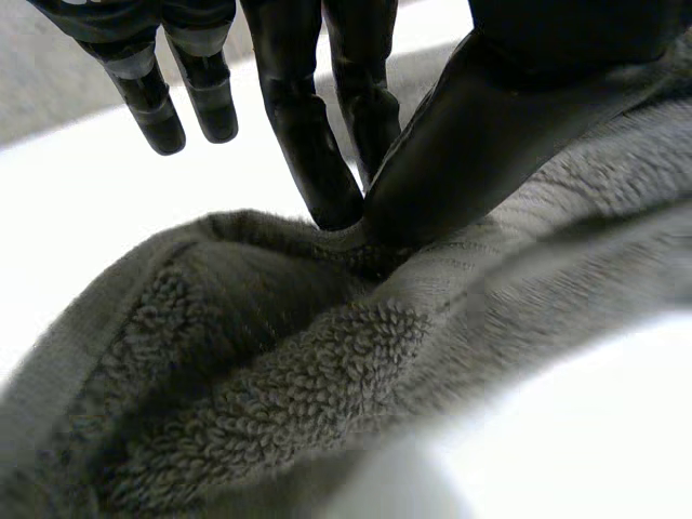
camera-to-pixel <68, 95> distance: 50.8 centimetres
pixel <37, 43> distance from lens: 47.3 centimetres
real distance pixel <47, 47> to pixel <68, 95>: 5.3 centimetres
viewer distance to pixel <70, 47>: 48.9 centimetres
